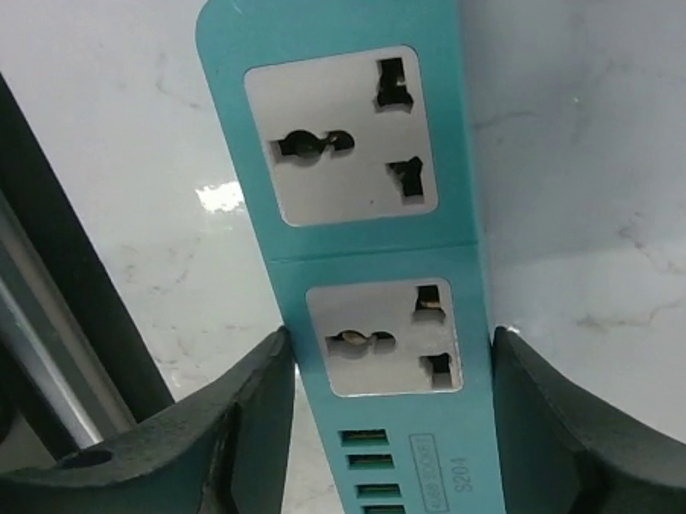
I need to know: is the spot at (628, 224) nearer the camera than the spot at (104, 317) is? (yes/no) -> Yes
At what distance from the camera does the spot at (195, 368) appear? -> Roughly 202 millimetres.
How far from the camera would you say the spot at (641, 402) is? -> Its depth is about 186 millimetres.
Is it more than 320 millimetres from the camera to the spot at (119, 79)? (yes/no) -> No
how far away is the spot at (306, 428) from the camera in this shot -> It's roughly 210 millimetres from the lens.
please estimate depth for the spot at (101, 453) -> The spot at (101, 453) sits about 80 millimetres away.
